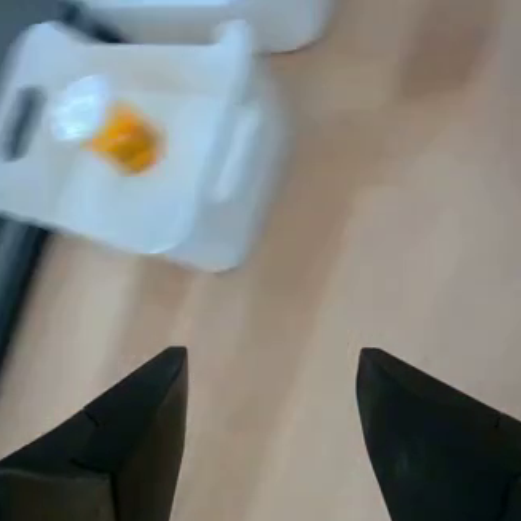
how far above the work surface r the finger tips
roughly 19.7 centimetres
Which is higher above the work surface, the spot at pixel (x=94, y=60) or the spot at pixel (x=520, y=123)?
the spot at pixel (x=94, y=60)
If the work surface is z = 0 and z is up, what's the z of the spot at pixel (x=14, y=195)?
roughly 5.5 centimetres
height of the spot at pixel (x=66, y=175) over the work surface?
roughly 1.7 centimetres
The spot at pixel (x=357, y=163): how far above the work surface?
roughly 0.0 centimetres
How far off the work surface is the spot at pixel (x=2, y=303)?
roughly 1.8 centimetres
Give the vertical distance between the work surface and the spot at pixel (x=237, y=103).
roughly 7.3 centimetres
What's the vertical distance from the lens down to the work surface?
roughly 30.0 centimetres
